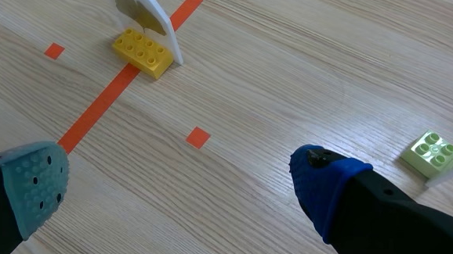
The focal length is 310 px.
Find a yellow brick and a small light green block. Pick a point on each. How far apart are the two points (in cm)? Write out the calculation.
Yellow brick: pixel (134, 47), depth ~ 35.3 cm
Small light green block: pixel (430, 155), depth ~ 29.1 cm
Difference in the image plane ~ 32.4 cm
Depth difference = 35.3 - 29.1 = 6.2 cm
Total distance = sqrt(difference in the image plane**2 + depth difference**2) = sqrt(32.4**2 + 6.2**2) = 33.0 cm
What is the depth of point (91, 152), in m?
0.330
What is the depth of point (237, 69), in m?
0.365
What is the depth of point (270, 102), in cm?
34.5
